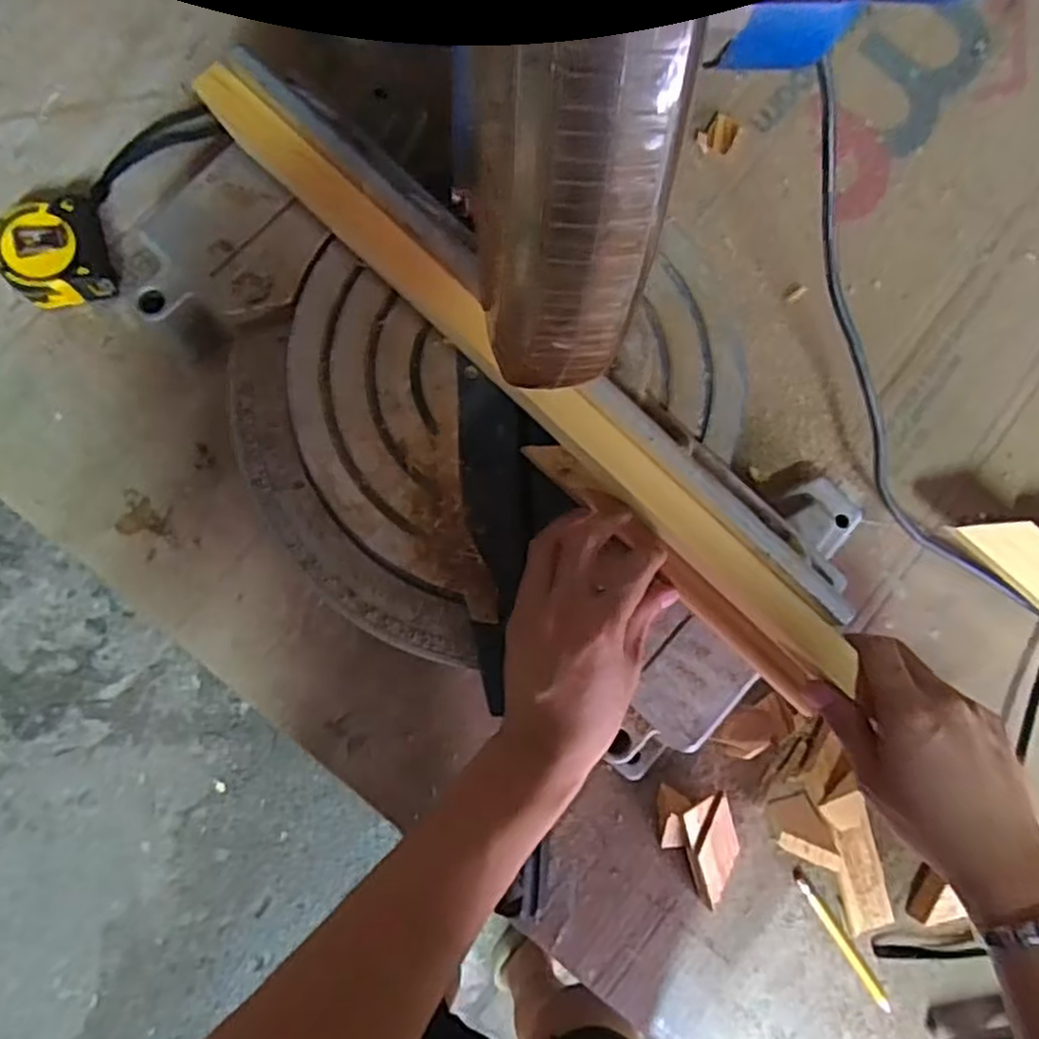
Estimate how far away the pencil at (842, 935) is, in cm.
52.2
